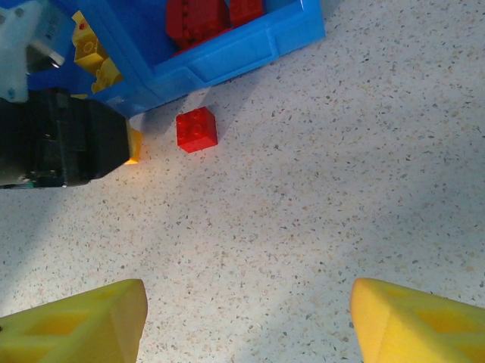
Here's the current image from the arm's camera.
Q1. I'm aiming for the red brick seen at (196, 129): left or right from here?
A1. Left

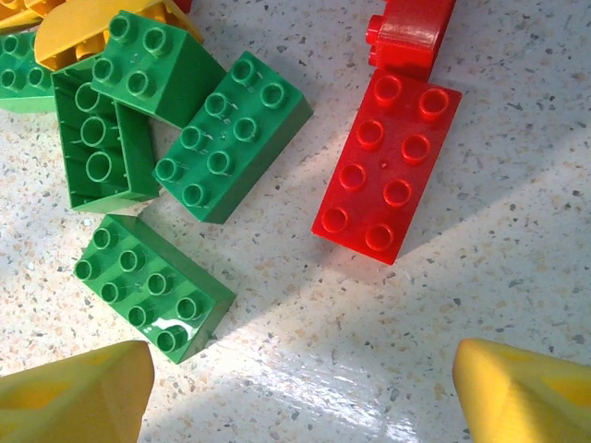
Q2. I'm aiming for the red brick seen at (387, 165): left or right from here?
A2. Right

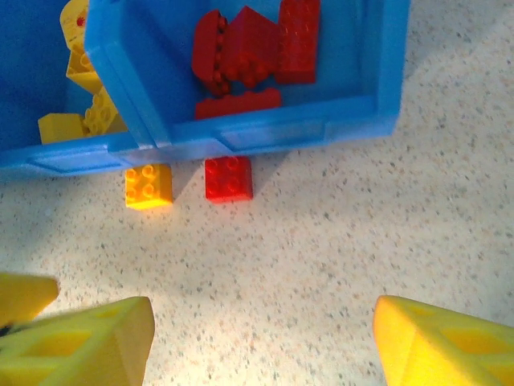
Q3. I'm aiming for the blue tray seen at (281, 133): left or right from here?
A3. Right

